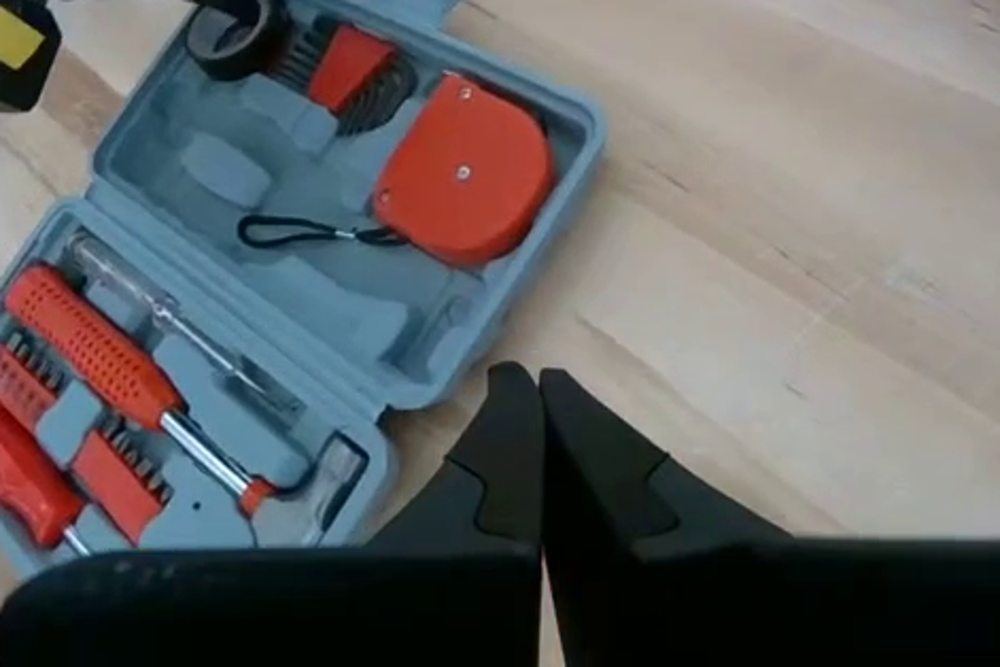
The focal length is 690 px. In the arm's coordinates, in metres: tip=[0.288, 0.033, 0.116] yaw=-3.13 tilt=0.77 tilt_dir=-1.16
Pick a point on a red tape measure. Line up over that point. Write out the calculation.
Red tape measure: pixel (463, 166)
Going straight down, the gripper lands at: (649, 467)
Error right in the picture ~ -0.052 m
Error up in the picture ~ 0.101 m
Picture right, in the arm's axes = (cos(yaw), sin(yaw)) = (cos(-3.13), sin(-3.13)) = (-1.000, -0.012)
Picture up, in the arm's axes = (-sin(yaw), cos(yaw)) = (0.012, -1.000)
Move = error right * picture right + error up * picture up = -0.052 * (-1.000, -0.012) + 0.101 * (0.012, -1.000) = (0.053, -0.100) m
Goal = tip + move = (0.288, 0.033) + (0.053, -0.100) = (0.341, -0.067) m
Distance to move = sqrt(0.053**2 + (-0.100)**2) = 0.113 m
Lined up before moving (within 0.02 m)? 0.113 >= 0.02, so no
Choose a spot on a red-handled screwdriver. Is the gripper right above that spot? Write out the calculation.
Red-handled screwdriver: pixel (88, 353)
Going straight down, the gripper lands at: (649, 467)
Error right in the picture ~ -0.213 m
Error up in the picture ~ 0.046 m
Picture right, in the arm's axes = (cos(yaw), sin(yaw)) = (cos(-3.13), sin(-3.13)) = (-1.000, -0.012)
Picture up, in the arm's axes = (-sin(yaw), cos(yaw)) = (0.012, -1.000)
Move = error right * picture right + error up * picture up = -0.213 * (-1.000, -0.012) + 0.046 * (0.012, -1.000) = (0.214, -0.043) m
Goal = tip + move = (0.288, 0.033) + (0.214, -0.043) = (0.502, -0.010) m
Distance to move = sqrt(0.214**2 + (-0.043)**2) = 0.218 m
Lined up (within 0.02 m)? 0.218 >= 0.02, so no
